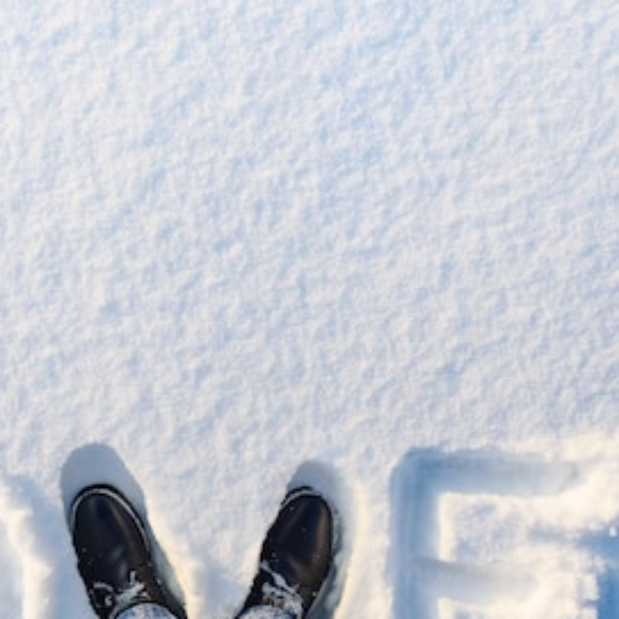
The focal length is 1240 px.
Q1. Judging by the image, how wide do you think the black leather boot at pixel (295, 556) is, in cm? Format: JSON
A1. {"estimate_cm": 11}

